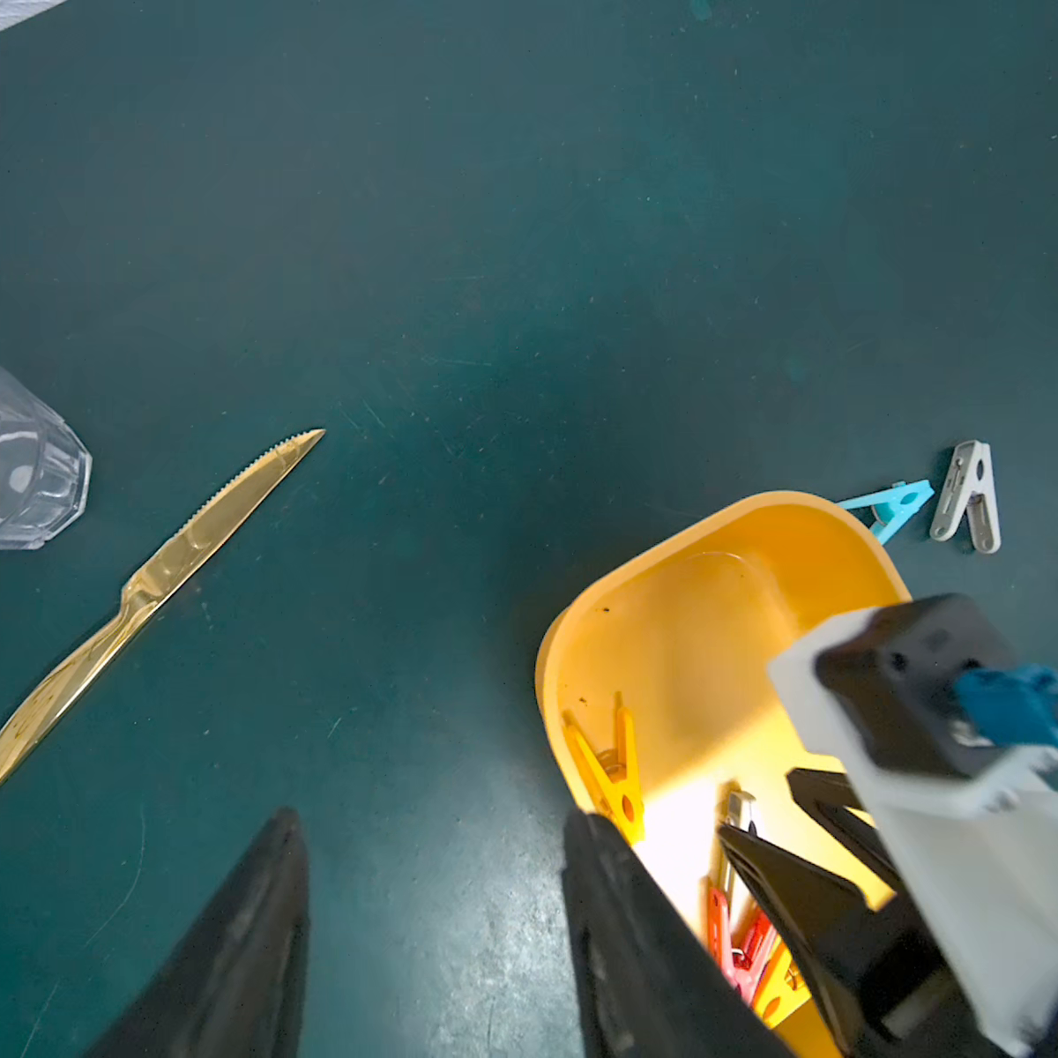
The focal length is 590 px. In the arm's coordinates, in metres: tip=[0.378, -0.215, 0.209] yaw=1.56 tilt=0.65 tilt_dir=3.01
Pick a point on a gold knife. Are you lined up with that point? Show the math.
Gold knife: pixel (148, 610)
Going straight down, the gripper lands at: (411, 702)
Error right in the image ≈ -0.125 m
Error up in the image ≈ 0.042 m
Image right, in the arm's axes = (cos(yaw), sin(yaw)) = (cos(1.56), sin(1.56)) = (0.011, 1.000)
Image up, in the arm's axes = (-sin(yaw), cos(yaw)) = (-1.000, 0.011)
Move = error right · image right + error up · image up = -0.125 · (0.011, 1.000) + 0.042 · (-1.000, 0.011) = (-0.043, -0.125) m
New position = tip + move = (0.378, -0.215) + (-0.043, -0.125) = (0.335, -0.340) m
Length of the move = √((-0.043)² + (-0.125)²) = 0.132 m
Lined up (within 0.02 m)? 0.132 ≥ 0.02, so no
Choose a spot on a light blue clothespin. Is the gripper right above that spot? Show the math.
Light blue clothespin: pixel (888, 510)
Going straight down, the gripper lands at: (411, 702)
Error right in the image ≈ 0.254 m
Error up in the image ≈ 0.090 m
Image right, in the arm's axes = (cos(yaw), sin(yaw)) = (cos(1.56), sin(1.56)) = (0.011, 1.000)
Image up, in the arm's axes = (-sin(yaw), cos(yaw)) = (-1.000, 0.011)
Move = error right · image right + error up · image up = 0.254 · (0.011, 1.000) + 0.090 · (-1.000, 0.011) = (-0.087, 0.255) m
New position = tip + move = (0.378, -0.215) + (-0.087, 0.255) = (0.291, 0.040) m
Length of the move = √((-0.087)² + 0.255²) = 0.269 m
Lined up (within 0.02 m)? 0.269 ≥ 0.02, so no
